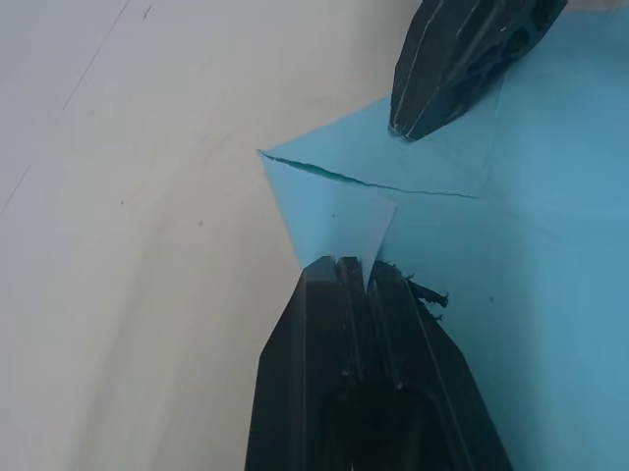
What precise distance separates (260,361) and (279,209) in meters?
0.06

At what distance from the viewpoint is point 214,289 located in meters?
0.11

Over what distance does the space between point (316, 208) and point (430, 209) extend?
3.0cm

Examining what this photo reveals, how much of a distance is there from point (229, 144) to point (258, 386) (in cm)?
9.8

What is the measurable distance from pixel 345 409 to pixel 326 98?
103mm

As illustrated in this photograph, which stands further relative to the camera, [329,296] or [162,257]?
[162,257]

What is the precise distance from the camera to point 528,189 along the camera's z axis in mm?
95

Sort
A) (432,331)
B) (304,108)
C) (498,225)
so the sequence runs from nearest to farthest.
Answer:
(432,331) → (498,225) → (304,108)

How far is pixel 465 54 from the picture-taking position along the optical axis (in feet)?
0.30

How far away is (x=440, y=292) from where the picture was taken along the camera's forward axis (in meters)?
0.09

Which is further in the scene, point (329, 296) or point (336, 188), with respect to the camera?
point (336, 188)

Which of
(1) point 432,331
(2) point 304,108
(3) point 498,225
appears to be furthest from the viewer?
(2) point 304,108

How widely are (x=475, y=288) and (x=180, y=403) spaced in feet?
0.26

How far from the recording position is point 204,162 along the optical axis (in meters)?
0.14

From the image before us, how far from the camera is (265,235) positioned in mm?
114

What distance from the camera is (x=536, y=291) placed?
8.6 centimetres

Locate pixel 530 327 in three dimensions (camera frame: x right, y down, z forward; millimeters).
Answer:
(46, 20, 81)

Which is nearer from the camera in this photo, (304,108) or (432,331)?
(432,331)

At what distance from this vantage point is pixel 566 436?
2.82 inches

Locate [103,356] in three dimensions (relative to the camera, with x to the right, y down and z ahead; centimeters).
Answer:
(-6.4, 3.7, 11.5)

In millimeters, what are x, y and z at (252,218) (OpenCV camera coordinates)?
(-19, -5, 119)

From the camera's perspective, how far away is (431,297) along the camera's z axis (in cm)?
9.0
